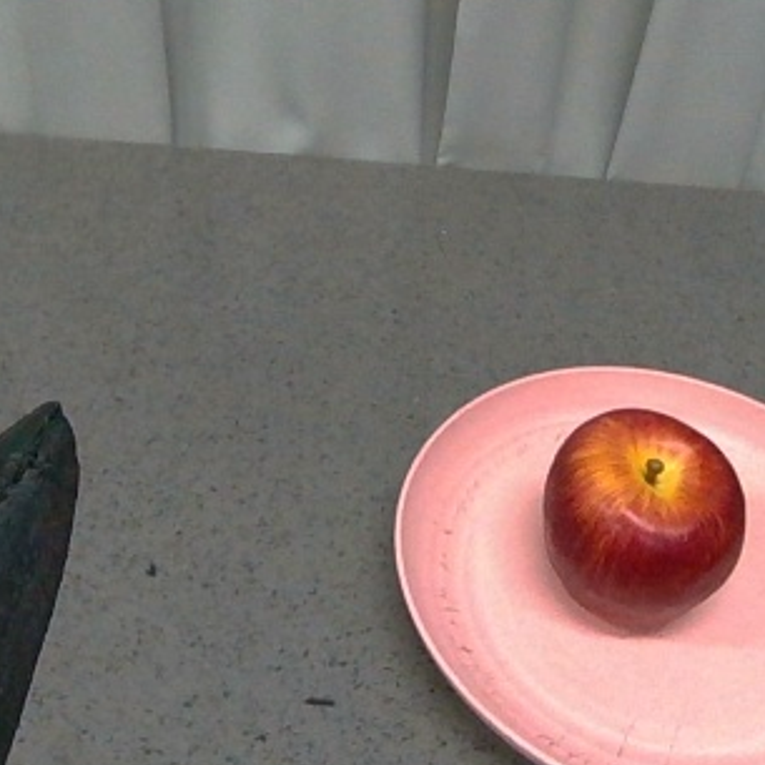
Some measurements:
**Question:** 6 in of clearance, enough for the apple seen at (x=645, y=515)? Format: JSON
**Answer:** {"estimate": true}

**Question:** The apple seen at (x=645, y=515) is how far from the plate seen at (x=696, y=708)? Report lengths in inches. A rough figure will do. Format: JSON
**Answer:** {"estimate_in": 3}

**Question:** How far is the plate seen at (x=696, y=708) from me, looking through this camera? Report lengths in inches. A rough figure will do. Format: JSON
**Answer:** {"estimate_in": 15}

